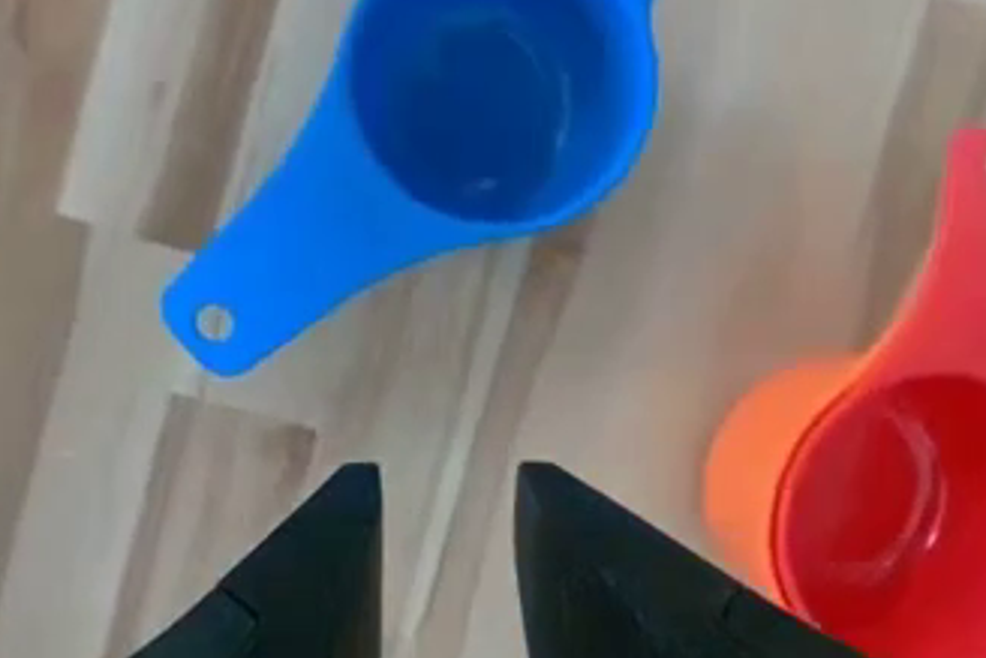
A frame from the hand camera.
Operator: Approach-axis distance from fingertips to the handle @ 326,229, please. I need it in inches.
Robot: Roughly 5.2 inches
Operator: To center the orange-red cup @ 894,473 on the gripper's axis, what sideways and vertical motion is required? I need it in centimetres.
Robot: 14.4 centimetres right, 7.9 centimetres down
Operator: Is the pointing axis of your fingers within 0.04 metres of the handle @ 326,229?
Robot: Yes
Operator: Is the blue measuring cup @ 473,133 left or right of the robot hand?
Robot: Right
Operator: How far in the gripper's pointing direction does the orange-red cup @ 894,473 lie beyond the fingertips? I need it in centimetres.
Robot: Roughly 16.0 centimetres
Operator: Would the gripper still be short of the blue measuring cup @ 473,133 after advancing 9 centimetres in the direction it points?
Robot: Yes
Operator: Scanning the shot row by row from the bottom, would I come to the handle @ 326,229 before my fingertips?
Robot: No
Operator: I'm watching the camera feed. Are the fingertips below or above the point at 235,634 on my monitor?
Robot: Above
